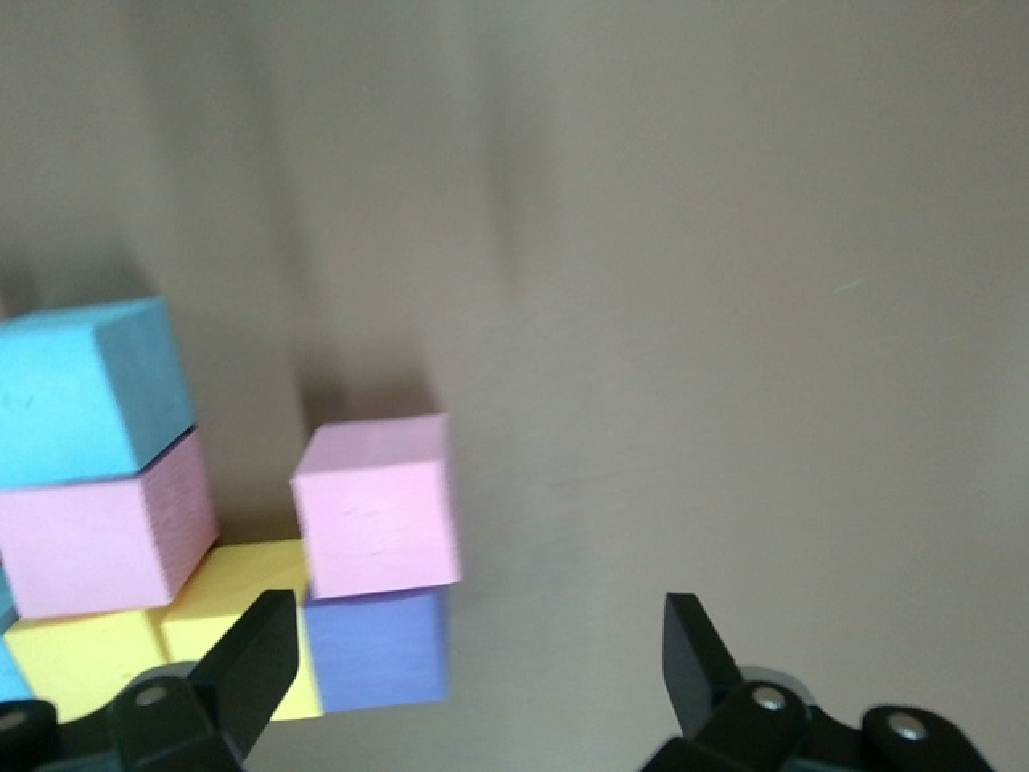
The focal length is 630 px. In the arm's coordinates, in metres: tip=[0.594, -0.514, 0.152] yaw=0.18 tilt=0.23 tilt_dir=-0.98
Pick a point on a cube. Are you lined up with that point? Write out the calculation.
Cube: pixel (94, 398)
Where the gripper would land: (469, 425)
Error right in the image ≈ -0.146 m
Error up in the image ≈ 0.038 m
Image right, in the arm's axes = (cos(yaw), sin(yaw)) = (cos(0.18), sin(0.18)) = (0.984, 0.179)
Image up, in the arm's axes = (-sin(yaw), cos(yaw)) = (-0.179, 0.984)
Move = error right · image right + error up · image up = -0.146 · (0.984, 0.179) + 0.038 · (-0.179, 0.984) = (-0.150, 0.011) m
New position = tip + move = (0.594, -0.514) + (-0.150, 0.011) = (0.444, -0.503) m
Length of the move = √((-0.150)² + 0.011²) = 0.150 m
Lined up (within 0.02 m)? 0.150 ≥ 0.02, so no
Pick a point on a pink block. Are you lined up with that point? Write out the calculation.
Pink block: pixel (113, 546)
Where the gripper would land: (469, 425)
Error right in the image ≈ -0.150 m
Error up in the image ≈ -0.027 m
Image right, in the arm's axes = (cos(yaw), sin(yaw)) = (cos(0.18), sin(0.18)) = (0.984, 0.179)
Image up, in the arm's axes = (-sin(yaw), cos(yaw)) = (-0.179, 0.984)
Move = error right · image right + error up · image up = -0.150 · (0.984, 0.179) + (-0.027) · (-0.179, 0.984) = (-0.143, -0.053) m
New position = tip + move = (0.594, -0.514) + (-0.143, -0.053) = (0.451, -0.567) m
Length of the move = √((-0.143)² + (-0.053)²) = 0.153 m
Lined up (within 0.02 m)? 0.153 ≥ 0.02, so no
